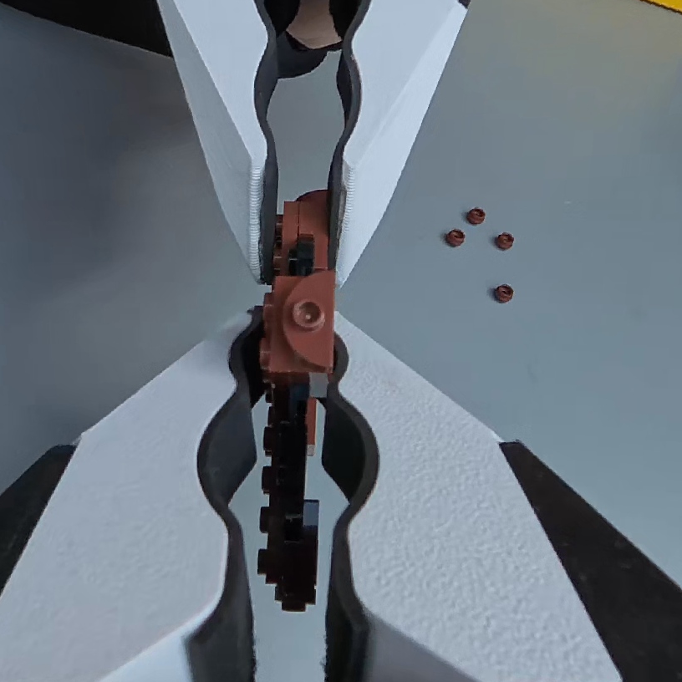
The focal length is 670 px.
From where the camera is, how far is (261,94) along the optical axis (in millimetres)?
147

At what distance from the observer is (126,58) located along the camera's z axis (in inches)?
12.06

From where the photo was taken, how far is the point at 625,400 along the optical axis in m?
0.294

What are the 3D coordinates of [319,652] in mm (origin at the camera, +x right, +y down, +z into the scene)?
(-7, 95, 199)

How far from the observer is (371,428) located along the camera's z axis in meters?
0.098

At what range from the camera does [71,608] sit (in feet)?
0.227

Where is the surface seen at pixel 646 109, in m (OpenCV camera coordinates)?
(0.183, -0.138, 0.426)

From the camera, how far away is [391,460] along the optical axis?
3.61 inches

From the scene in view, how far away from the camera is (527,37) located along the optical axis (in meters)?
0.426

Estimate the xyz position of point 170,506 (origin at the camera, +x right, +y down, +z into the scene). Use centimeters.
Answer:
(-2.2, 2.1, 8.3)

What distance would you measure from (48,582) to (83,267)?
7.46 inches

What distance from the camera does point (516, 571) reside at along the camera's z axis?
0.077m

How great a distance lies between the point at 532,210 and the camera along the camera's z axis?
1.123 ft
